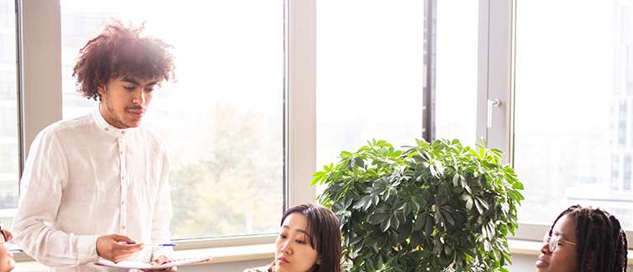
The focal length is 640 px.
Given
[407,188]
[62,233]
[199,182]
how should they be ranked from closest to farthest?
[62,233] → [407,188] → [199,182]

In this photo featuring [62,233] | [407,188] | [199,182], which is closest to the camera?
[62,233]

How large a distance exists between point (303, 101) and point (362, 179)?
862mm

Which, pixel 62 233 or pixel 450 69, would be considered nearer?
pixel 62 233

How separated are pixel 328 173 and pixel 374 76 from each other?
1061 millimetres

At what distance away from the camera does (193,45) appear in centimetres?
324

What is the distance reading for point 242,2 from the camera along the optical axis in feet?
11.1

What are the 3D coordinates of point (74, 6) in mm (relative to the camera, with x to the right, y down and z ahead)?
(-1072, -575, 2908)

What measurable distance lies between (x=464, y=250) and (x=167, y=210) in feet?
4.12

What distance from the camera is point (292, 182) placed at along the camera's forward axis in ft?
11.3

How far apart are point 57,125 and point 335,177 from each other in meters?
1.26

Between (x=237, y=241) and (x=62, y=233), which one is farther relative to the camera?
(x=237, y=241)

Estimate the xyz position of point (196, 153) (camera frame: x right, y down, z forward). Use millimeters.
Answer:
(-598, 87, 3226)

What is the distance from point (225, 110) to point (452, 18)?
4.79 ft

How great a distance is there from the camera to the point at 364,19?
3698mm

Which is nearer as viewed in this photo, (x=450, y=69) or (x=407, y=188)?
(x=407, y=188)

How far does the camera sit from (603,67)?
324 centimetres

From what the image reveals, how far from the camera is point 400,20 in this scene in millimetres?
3781

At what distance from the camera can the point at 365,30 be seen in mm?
3701

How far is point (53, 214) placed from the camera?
5.95 feet

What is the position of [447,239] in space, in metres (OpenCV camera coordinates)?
(0.55, 0.43, 2.66)

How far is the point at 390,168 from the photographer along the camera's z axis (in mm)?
2739

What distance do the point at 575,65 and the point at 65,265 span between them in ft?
8.76
